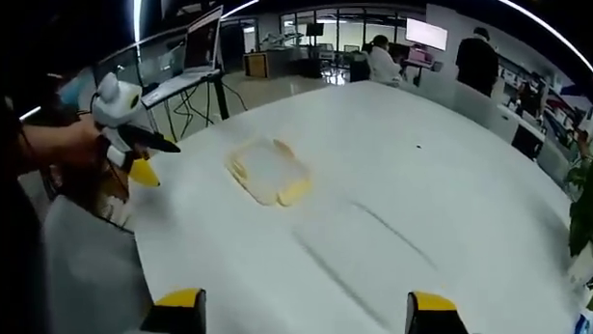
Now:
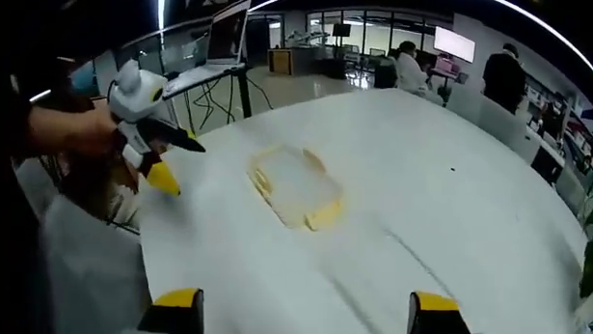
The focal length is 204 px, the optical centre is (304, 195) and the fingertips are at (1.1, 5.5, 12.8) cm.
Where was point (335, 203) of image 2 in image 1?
[305, 183]
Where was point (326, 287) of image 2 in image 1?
[298, 251]
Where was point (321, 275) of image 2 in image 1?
[293, 242]
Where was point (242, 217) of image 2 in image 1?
[222, 202]
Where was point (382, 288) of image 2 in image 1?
[353, 252]
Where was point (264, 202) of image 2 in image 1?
[241, 187]
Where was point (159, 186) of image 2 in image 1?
[142, 181]
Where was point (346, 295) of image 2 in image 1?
[317, 258]
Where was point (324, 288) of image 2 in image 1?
[298, 253]
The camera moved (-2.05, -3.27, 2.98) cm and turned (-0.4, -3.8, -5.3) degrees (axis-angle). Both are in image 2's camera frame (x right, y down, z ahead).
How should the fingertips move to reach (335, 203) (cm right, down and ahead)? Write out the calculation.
Same point in image 1: (305, 183)
Lens distortion: small
With the camera's turn undone = (305, 183) rotated by (0.4, 3.8, 5.3) degrees = (320, 182)
Disparity in y = 182 - 203 = -21 px
Pixels from centre = 182 - 195 = -13 px
Depth = (focal length * move down - pixels from centre * move ahead) / disparity = (204 * (-3.27) - (-13) * 2.98) / (-21) = (-667.08 - (-38.74)) / (-21) = -628.34 / (-21) = 29.9 cm
Right of the camera ~ 4.7 cm
Down from the camera ~ 1.3 cm
From the fingertips = (right, down, depth) - fingertips = (4.7, 1.3, 29.9) - (1.1, 5.5, 12.8) = (3.6, -4.2, 17.1) cm
Between the fingers? no
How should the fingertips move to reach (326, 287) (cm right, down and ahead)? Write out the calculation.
Same point in image 1: (298, 251)
Lens distortion: too large to triangulate
Estimated depth ~ 21.0 cm
Right of the camera ~ 2.5 cm
Down from the camera ~ 10.3 cm
From the fingertips = (right, down, depth) - fingertips = (2.5, 10.3, 21.0) - (1.1, 5.5, 12.8) = (1.4, 4.8, 8.2) cm
Between the fingers? no
